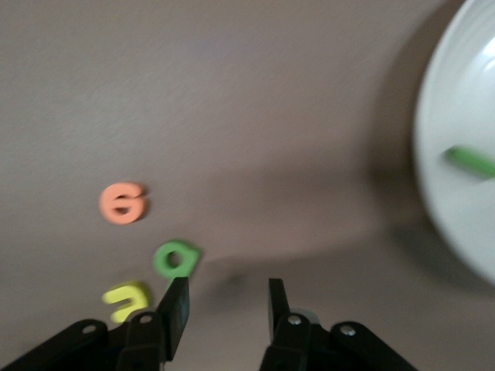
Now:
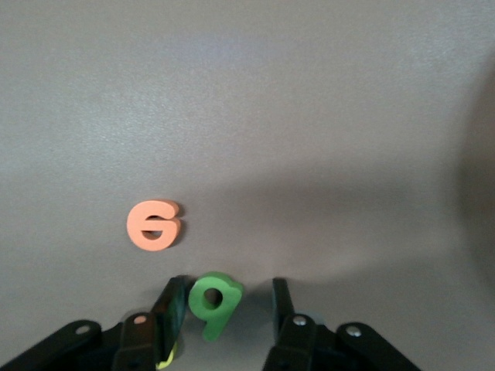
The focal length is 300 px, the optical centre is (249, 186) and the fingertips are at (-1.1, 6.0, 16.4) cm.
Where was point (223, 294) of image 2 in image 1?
[181, 255]
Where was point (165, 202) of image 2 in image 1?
[131, 184]
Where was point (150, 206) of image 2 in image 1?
[118, 188]
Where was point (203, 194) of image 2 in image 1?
[163, 176]
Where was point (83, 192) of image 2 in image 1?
[63, 179]
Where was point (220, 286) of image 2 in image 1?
[179, 249]
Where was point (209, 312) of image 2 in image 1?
[171, 271]
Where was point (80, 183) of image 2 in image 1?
[60, 172]
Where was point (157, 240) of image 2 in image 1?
[125, 215]
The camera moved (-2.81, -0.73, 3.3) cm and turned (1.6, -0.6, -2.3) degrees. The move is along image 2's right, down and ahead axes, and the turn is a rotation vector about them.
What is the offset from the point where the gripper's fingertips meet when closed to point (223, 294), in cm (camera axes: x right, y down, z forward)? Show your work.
Match in image 1: (181, 255)
Lens distortion: small
With the camera's turn undone = (181, 255) rotated by (-1.6, 0.6, 2.3) degrees = (181, 261)
Shift in x = 181 - 223 = -42 px
Pixels from centre = 181 - 249 = -68 px
Depth = (focal length · move right - pixels from centre · move ahead) / shift = (300 · (-2.81) - (-68) · 3.3) / (-42) = (-843 - (-224.4)) / (-42) = -618.6 / (-42) = 14.7 cm
Right of the camera = (x - centre x) · depth / focal length = (223 - 249) · 14.7 / 300 = -1.3 cm
Down from the camera = (y - centre y) · depth / focal length = (294 - 186) · 14.7 / 300 = 5.3 cm
Offset = (right, down, depth) - fingertips = (-1.3, 5.3, 14.7) - (-1.1, 6.0, 16.4) = (-0.2, -0.7, -1.7) cm
Between the fingers? yes
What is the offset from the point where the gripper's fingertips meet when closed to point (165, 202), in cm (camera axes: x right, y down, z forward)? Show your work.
Match in image 1: (131, 184)
Lens distortion: small
With the camera's turn undone = (131, 184) rotated by (-1.6, 0.6, 2.3) degrees = (135, 188)
Shift in x = 135 - 165 = -30 px
Pixels from centre = 135 - 249 = -114 px
Depth = (focal length · move right - pixels from centre · move ahead) / shift = (300 · (-2.81) - (-114) · 3.3) / (-30) = (-843 - (-376.2)) / (-30) = -466.8 / (-30) = 15.6 cm
Right of the camera = (x - centre x) · depth / focal length = (165 - 249) · 15.6 / 300 = -4.4 cm
Down from the camera = (y - centre y) · depth / focal length = (202 - 186) · 15.6 / 300 = 0.8 cm
Offset = (right, down, depth) - fingertips = (-4.4, 0.8, 15.6) - (-1.1, 6.0, 16.4) = (-3.3, -5.2, -0.8) cm
Between the fingers? no
